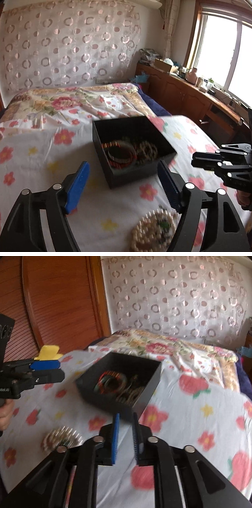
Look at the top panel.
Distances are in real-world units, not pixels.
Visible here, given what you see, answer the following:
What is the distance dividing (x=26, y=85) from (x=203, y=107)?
2.476 meters

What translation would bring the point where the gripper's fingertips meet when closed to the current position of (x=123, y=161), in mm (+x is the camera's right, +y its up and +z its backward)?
(-2, -26, -94)

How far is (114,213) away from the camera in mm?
150

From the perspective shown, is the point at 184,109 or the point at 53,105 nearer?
the point at 53,105

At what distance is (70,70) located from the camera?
1.586 meters

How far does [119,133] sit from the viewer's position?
0.271 meters

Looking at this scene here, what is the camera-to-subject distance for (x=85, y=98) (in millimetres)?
996

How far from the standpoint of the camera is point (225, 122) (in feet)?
3.029

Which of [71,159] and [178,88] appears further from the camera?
[178,88]

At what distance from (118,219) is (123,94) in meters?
1.129

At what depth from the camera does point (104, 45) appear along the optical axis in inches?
61.80

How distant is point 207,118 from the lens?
114.4cm

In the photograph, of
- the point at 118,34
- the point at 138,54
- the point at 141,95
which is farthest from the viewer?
the point at 138,54

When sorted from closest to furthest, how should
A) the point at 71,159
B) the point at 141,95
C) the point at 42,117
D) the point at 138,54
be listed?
the point at 71,159 → the point at 42,117 → the point at 141,95 → the point at 138,54

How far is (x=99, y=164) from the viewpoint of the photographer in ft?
0.721

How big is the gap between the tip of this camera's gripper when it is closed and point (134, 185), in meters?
0.098

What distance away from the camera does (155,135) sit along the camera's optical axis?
0.254 metres

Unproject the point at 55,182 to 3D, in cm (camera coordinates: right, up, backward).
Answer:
(-12.5, -9.8, -16.8)

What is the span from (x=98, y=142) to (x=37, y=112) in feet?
2.666

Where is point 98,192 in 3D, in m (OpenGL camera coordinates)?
(-0.046, -0.111, -0.174)

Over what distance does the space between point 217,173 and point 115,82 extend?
2.107 m

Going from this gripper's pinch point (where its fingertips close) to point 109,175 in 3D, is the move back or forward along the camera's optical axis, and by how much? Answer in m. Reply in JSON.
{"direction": "forward", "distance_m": 0.042}

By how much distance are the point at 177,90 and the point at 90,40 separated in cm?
147.7

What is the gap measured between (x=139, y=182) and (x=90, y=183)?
0.299 feet

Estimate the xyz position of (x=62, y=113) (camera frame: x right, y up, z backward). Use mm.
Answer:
(-444, 93, -761)

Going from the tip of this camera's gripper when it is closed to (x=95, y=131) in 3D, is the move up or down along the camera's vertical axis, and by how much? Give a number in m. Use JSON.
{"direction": "up", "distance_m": 0.031}

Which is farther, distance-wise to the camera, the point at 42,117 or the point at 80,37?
the point at 80,37
